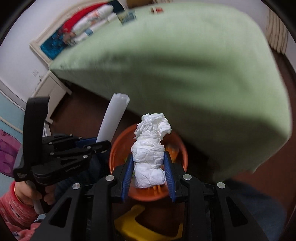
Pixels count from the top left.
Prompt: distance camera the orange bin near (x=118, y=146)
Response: 37.1 cm.

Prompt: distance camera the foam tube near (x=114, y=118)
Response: 18.2 cm.

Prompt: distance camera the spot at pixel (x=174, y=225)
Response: 40.8 cm.

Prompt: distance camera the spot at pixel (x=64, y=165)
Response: 9.6 cm.

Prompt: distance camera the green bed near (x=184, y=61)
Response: 13.9 cm.

